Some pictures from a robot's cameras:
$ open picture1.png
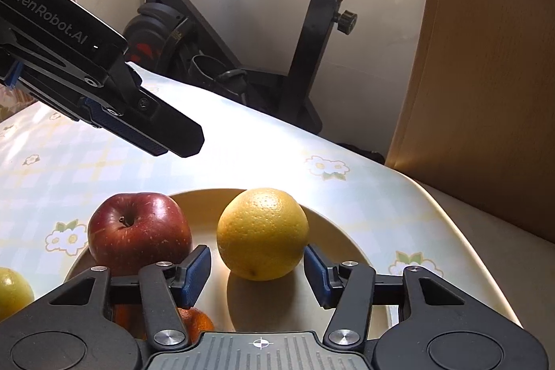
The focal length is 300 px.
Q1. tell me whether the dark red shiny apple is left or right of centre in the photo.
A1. left

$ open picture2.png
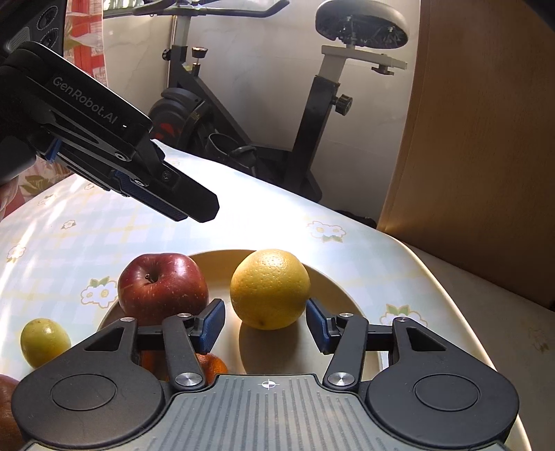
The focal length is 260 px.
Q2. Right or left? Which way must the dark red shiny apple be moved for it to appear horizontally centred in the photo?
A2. right

